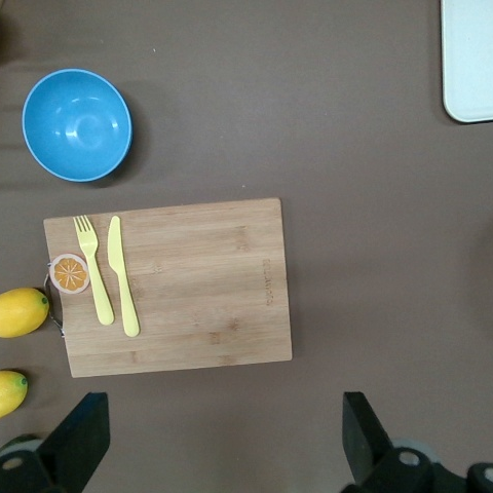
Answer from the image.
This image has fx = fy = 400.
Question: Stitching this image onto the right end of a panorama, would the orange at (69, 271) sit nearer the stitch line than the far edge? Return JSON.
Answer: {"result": "yes"}

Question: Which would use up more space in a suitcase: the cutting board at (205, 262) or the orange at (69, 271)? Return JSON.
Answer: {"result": "the cutting board"}

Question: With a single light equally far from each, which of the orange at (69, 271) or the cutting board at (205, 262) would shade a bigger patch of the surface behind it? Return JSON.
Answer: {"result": "the cutting board"}

